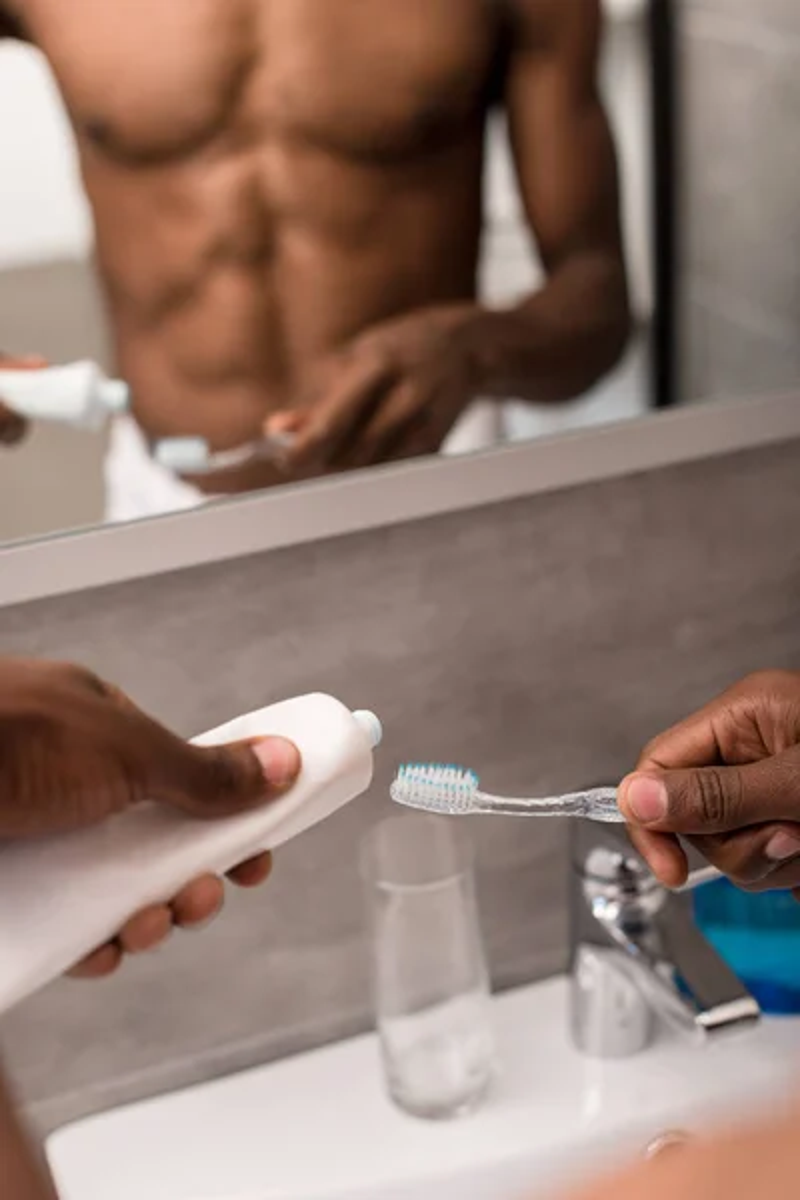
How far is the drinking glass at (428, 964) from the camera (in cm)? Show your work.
Edge pixels: (415, 813), (442, 1117)
Physical size ~ 16.4 cm
Size in pixels = sqrt((442 - 415)**2 + (1117 - 813)**2) = 305 px
Focal length ~ 1440 px
Distance from the camera = focal length * physical size / size in pixels = 1440 * 16.4 / 305 = 77.4 cm
